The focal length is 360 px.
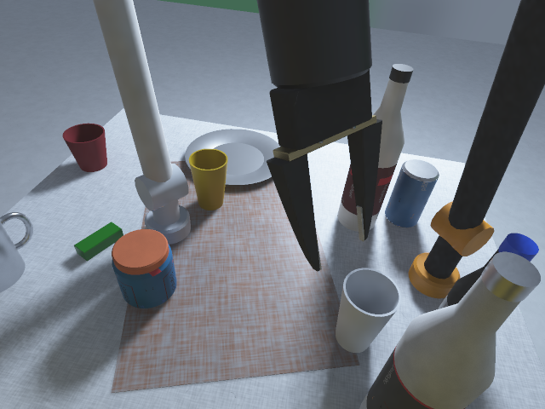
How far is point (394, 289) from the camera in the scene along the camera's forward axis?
1.511 feet

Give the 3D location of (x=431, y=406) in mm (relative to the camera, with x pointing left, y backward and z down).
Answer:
(-139, -315, 177)

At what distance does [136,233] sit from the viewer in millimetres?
518

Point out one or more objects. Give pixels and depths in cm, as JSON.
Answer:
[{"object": "cup", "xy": [88, 151], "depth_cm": 72.7}, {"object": "block", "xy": [99, 241], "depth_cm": 59.9}, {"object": "bottle", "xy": [454, 343], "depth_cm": 28.4}, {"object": "can", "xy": [411, 192], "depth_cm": 64.9}]

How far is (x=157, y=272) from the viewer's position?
0.493m

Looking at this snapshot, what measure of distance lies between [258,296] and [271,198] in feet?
0.783

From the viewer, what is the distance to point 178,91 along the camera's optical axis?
275.2 centimetres

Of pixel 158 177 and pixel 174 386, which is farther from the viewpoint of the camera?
pixel 158 177

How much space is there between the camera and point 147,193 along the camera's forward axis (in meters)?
0.557

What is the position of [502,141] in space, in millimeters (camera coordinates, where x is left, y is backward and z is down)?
(-248, -387, -68)

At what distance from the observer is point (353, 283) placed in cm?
48.7

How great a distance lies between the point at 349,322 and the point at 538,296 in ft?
4.930

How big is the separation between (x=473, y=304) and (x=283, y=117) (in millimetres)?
195

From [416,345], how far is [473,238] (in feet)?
0.801

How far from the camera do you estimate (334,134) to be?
25.8 centimetres

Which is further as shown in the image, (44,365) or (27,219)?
(27,219)

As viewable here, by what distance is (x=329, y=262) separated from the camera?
0.629 meters

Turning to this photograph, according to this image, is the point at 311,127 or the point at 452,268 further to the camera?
the point at 452,268
